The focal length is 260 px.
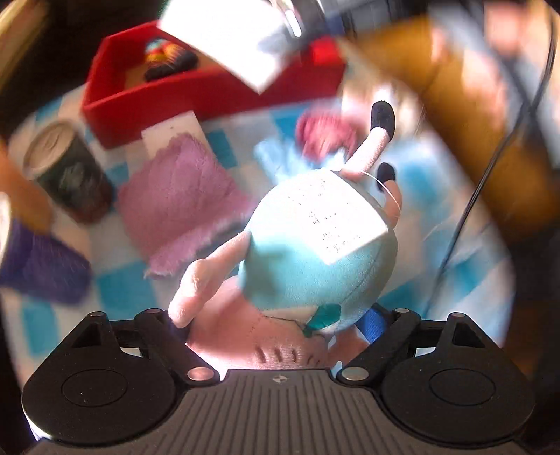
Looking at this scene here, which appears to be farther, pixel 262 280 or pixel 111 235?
pixel 111 235

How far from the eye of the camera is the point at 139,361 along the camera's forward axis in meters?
0.060

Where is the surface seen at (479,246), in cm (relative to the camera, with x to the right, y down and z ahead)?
(24.2, 1.1, 24.8)

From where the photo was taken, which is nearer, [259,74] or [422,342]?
[422,342]

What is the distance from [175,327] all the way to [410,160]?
0.296m

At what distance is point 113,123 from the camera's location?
194mm

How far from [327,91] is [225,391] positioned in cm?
28.9

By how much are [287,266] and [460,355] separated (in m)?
0.064

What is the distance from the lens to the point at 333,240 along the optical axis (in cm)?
7.8

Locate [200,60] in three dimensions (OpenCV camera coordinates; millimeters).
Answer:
(-106, -239, 283)

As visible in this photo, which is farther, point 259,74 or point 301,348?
point 259,74

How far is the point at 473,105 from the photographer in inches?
17.74

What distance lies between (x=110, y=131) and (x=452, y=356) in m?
0.291

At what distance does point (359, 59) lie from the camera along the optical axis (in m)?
0.331

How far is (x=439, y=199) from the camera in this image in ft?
0.853

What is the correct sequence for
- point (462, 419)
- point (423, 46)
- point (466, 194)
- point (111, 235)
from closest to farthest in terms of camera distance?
point (462, 419) → point (111, 235) → point (466, 194) → point (423, 46)

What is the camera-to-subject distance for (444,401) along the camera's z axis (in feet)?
0.145

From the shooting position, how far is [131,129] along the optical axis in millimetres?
210

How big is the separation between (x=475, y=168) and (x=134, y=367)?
2.447ft

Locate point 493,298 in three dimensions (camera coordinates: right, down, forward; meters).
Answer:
(0.254, 0.073, 0.226)

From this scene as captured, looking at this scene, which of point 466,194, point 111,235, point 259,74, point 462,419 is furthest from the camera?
point 466,194

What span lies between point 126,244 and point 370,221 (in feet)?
0.650

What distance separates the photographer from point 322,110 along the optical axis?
0.897ft
